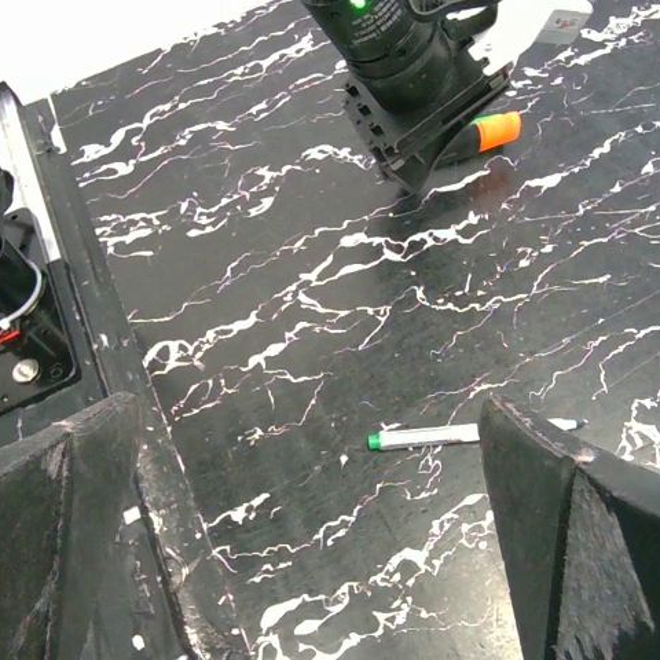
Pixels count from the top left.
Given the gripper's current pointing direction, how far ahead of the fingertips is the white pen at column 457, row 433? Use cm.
11.1
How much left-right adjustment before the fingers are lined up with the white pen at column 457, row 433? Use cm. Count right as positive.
8.3
